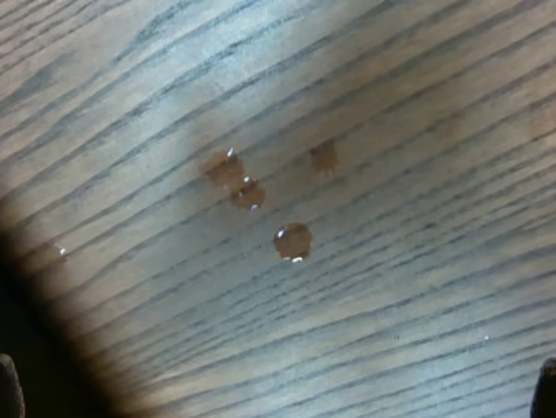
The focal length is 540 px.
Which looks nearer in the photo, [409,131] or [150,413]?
[409,131]

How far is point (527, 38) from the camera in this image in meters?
0.162

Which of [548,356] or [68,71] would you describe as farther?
[548,356]

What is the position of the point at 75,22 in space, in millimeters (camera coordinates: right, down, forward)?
(-66, -60, 170)

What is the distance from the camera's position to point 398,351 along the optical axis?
199 millimetres

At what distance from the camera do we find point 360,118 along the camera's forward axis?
17.3 centimetres

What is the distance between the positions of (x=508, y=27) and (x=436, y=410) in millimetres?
140

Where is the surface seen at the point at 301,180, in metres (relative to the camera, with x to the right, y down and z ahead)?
(0.008, -0.010, 0.181)

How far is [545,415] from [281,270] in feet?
0.360

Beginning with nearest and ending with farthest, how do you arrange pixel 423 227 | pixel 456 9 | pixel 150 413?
pixel 456 9, pixel 423 227, pixel 150 413

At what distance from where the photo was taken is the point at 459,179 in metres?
0.178

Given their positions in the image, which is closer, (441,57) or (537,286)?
(441,57)

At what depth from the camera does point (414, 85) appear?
0.169 meters

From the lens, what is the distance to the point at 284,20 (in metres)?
0.165

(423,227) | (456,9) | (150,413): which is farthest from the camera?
(150,413)

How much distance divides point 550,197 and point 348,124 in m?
0.071

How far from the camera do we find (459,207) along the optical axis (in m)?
0.181

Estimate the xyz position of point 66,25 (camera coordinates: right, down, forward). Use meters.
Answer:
(-0.069, -0.059, 0.170)

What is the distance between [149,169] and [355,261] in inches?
3.09

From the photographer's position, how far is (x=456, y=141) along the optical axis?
17.4cm

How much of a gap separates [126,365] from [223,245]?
6.5cm

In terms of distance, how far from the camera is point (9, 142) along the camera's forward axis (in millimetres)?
184
